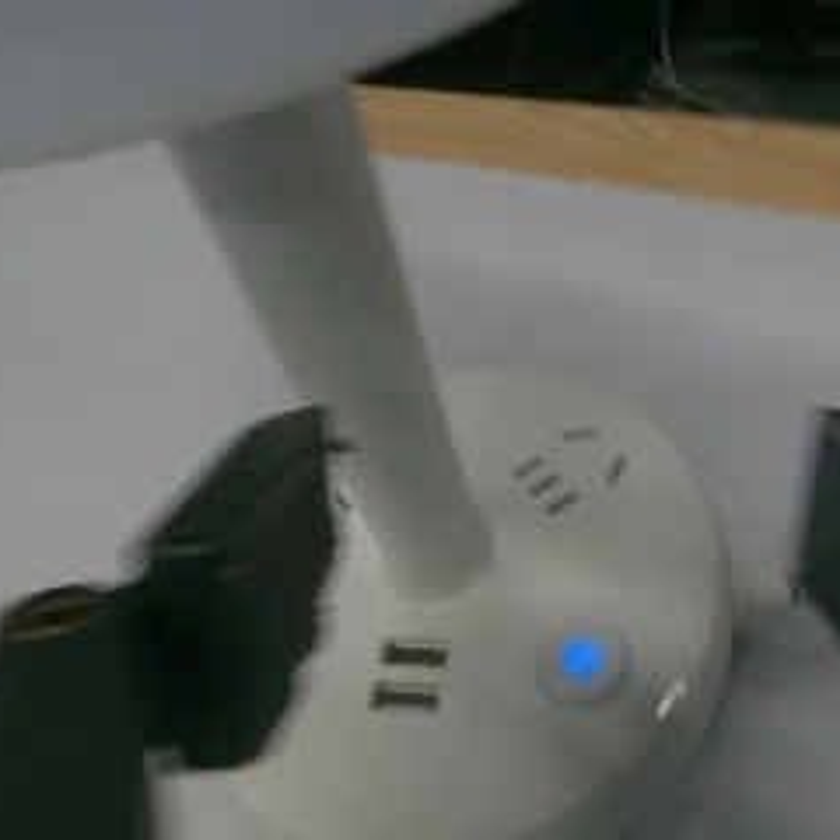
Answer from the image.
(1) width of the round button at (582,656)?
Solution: 1.5 cm.
